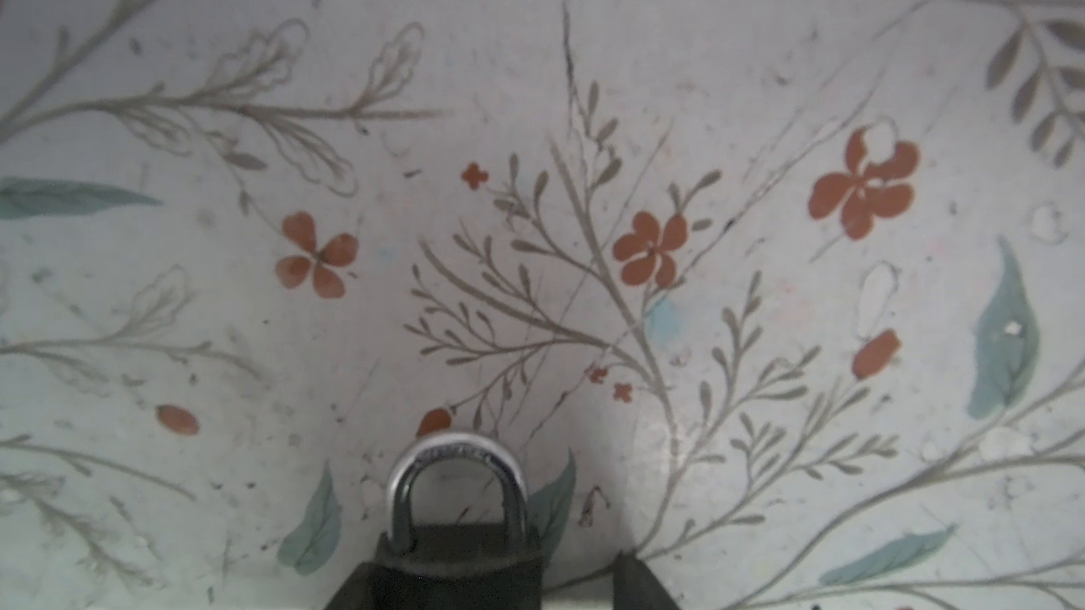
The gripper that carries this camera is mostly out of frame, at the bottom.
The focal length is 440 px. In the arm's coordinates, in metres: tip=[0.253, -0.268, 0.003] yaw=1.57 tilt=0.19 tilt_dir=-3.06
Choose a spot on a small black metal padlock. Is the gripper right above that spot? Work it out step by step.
Small black metal padlock: pixel (462, 607)
Going straight down, the gripper lands at: (499, 589)
Gap right in the image ≈ -0.006 m
Gap up in the image ≈ 0.008 m (measured parallel to the ground, though from here the point appears below the landing spot)
Image right, in the arm's axes = (cos(yaw), sin(yaw)) = (cos(1.57), sin(1.57)) = (0.001, 1.000)
Image up, in the arm's axes = (-sin(yaw), cos(yaw)) = (-1.000, 0.001)
Move = gap right × image right + gap up × image up = -0.006 × (0.001, 1.000) + 0.008 × (-1.000, 0.001) = (-0.008, -0.006) m
Goal = tip + move = (0.253, -0.268) + (-0.008, -0.006) = (0.245, -0.274) m
Length of the move = √((-0.008)² + (-0.006)²) = 0.010 m
Lined up (within 0.02 m)? 0.010 < 0.02, so yes
